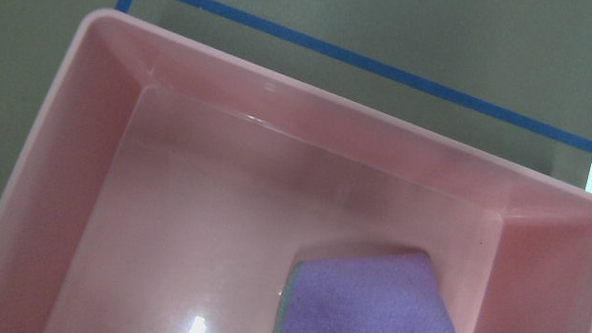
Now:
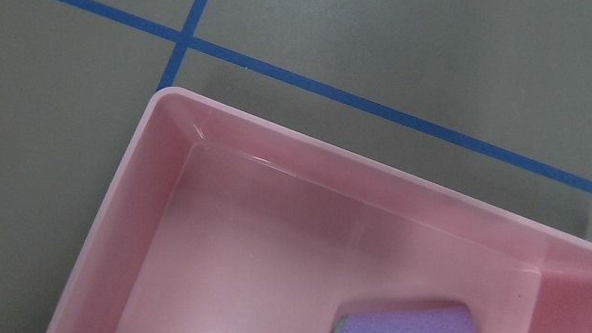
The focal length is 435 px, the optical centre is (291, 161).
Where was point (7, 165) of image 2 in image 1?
out of view
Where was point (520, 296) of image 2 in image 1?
[482, 243]
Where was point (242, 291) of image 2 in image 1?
[197, 240]
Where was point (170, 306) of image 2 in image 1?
[121, 255]
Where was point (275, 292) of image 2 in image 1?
[231, 241]
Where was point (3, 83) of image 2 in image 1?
out of view
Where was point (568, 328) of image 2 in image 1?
[527, 271]
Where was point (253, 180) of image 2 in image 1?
[207, 126]
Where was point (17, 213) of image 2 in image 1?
out of view
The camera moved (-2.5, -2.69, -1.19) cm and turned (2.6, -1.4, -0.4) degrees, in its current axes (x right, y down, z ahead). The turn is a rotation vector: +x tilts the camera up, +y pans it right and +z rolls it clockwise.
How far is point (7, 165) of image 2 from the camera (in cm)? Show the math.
In image 1: out of view, so can't triangulate
Depth ≈ 34.0 cm
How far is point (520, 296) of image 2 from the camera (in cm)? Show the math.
In image 1: (482, 243)
Lens distortion: small
With the camera's turn undone = (482, 243) rotated by (-2.6, 1.4, 0.4) degrees = (496, 266)
Disparity in y = 266 - 296 = -30 px
Pixels from centre = 266 - 161 = 105 px
Depth = (focal length × move down - pixels from centre × move ahead) / disparity = (435 × (-2.69) - 105 × (-1.19)) / (-30) = (-1170.15 - (-124.95)) / (-30) = -1045.2 / (-30) = 34.8 cm
